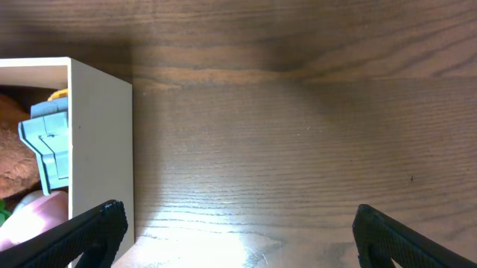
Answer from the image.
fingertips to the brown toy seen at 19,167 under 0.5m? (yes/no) yes
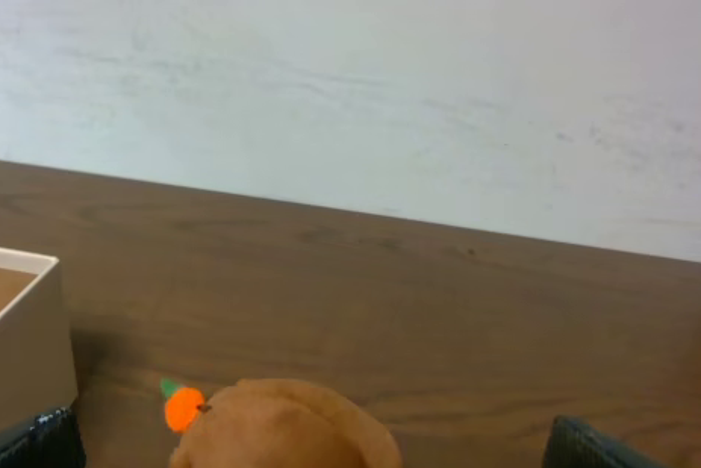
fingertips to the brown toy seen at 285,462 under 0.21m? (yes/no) yes
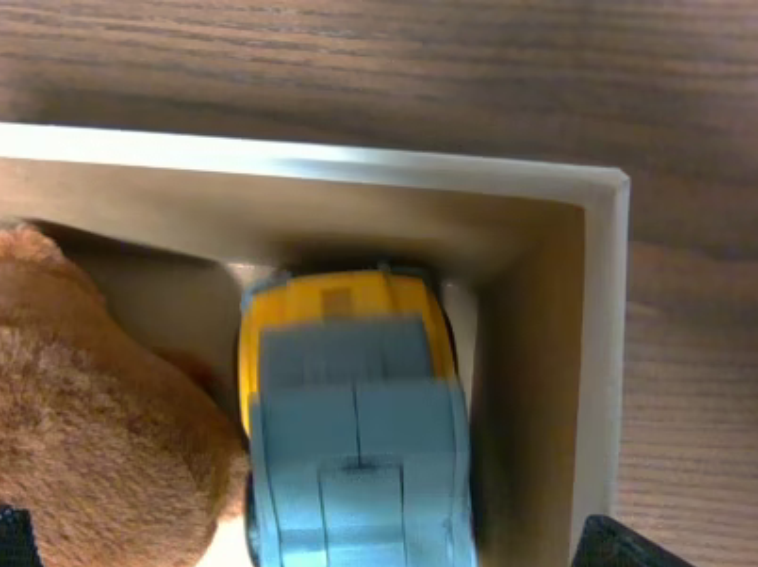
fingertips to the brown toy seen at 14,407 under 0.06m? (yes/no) no
